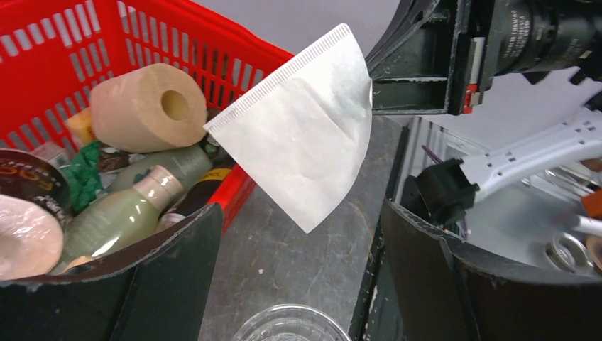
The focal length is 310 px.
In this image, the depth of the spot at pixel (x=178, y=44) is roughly 408 millimetres.
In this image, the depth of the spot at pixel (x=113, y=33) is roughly 425 millimetres.
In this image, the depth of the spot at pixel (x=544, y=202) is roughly 695 millimetres.
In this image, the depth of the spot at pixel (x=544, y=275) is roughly 65 millimetres.
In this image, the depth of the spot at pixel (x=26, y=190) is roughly 268 millimetres.
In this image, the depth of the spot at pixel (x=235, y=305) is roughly 418 millimetres.
